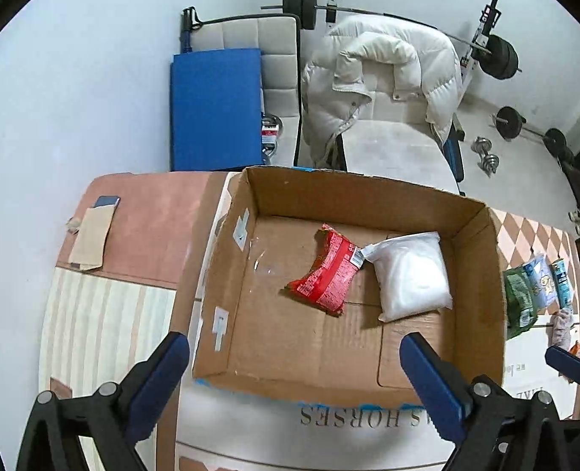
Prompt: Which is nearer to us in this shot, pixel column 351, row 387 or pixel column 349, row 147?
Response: pixel column 351, row 387

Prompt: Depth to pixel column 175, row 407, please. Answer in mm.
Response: 296

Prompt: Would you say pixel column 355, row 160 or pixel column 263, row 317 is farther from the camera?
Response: pixel column 355, row 160

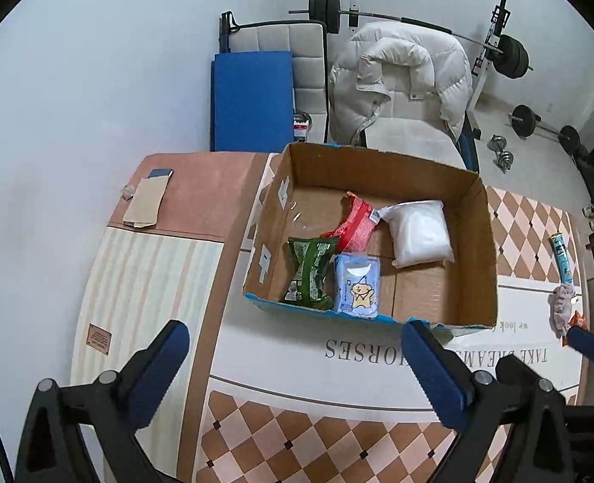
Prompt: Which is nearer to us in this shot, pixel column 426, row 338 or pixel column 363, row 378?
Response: pixel column 426, row 338

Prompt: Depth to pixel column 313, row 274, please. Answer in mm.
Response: 378

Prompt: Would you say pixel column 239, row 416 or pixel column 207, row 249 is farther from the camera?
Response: pixel column 207, row 249

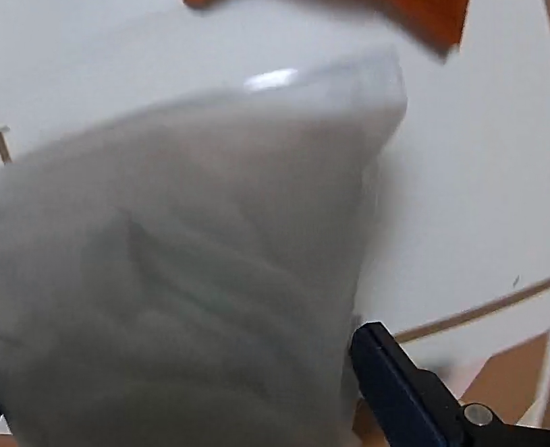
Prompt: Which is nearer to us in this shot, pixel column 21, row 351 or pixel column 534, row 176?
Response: pixel column 21, row 351

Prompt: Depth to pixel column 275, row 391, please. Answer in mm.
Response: 94

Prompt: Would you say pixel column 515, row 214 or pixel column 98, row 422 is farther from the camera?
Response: pixel column 515, row 214

